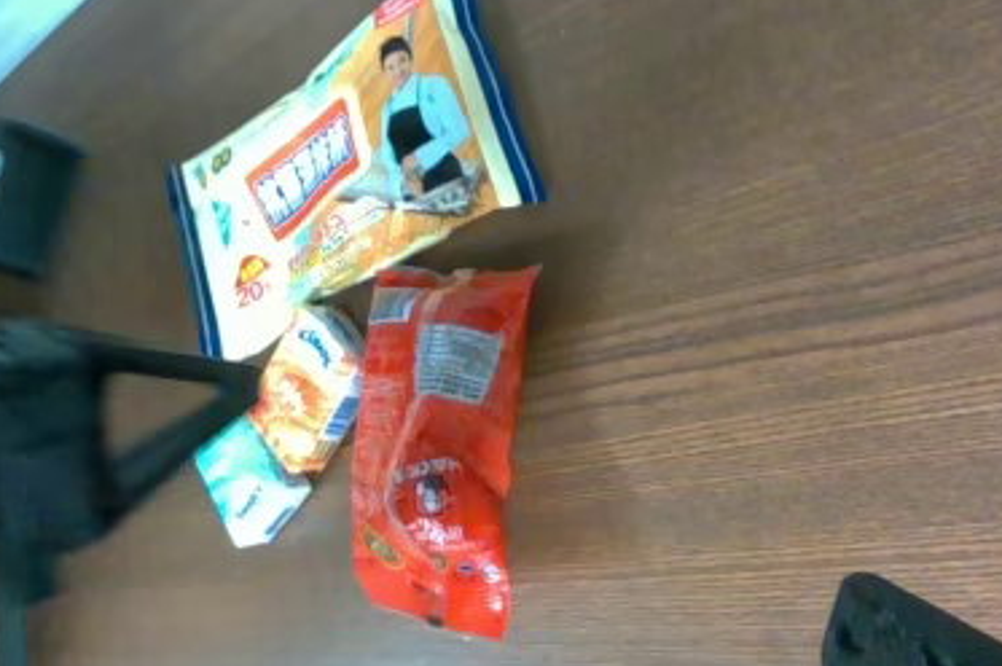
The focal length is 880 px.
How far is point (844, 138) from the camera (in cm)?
31.3
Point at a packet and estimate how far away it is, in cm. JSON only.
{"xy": [380, 159], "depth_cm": 42.1}
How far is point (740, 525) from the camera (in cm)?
32.4
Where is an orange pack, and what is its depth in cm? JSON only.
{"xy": [447, 337], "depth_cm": 37.1}
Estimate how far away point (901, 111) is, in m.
0.302
